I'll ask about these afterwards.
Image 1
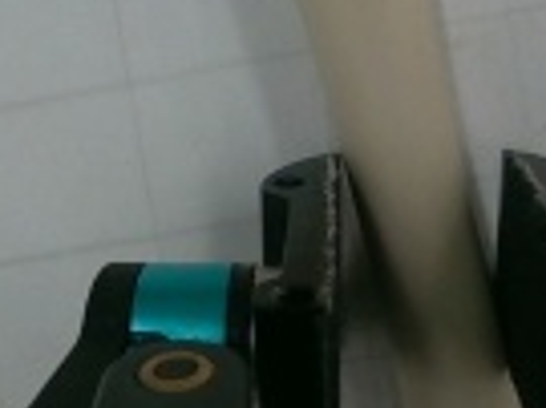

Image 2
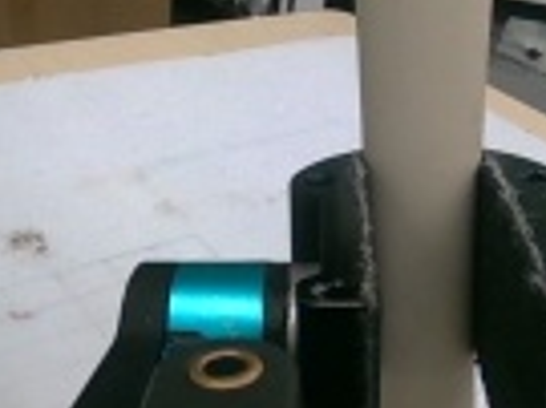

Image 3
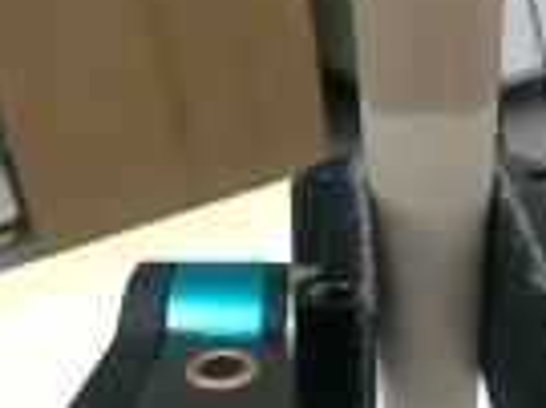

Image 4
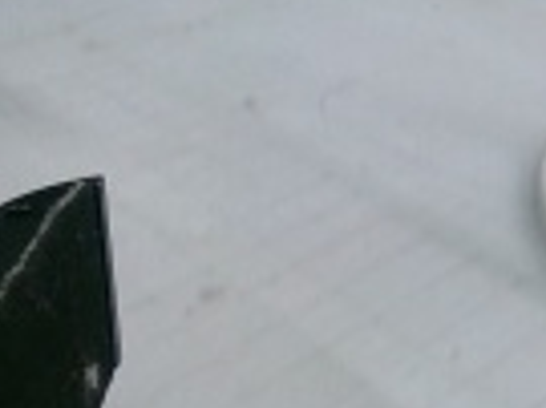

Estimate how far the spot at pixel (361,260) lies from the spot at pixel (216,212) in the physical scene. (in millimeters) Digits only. 65
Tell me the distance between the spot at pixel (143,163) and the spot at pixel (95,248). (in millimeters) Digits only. 271
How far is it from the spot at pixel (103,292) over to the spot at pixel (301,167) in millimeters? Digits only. 256
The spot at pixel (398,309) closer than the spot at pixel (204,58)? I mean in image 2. yep
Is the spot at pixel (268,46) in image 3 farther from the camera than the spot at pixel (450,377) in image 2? yep
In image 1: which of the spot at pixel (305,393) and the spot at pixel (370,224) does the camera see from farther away spot at pixel (370,224)
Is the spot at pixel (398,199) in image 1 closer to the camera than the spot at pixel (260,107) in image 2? yep
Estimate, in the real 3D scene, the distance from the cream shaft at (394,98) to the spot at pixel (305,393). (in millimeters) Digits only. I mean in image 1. 44
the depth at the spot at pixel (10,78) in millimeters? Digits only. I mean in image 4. 466
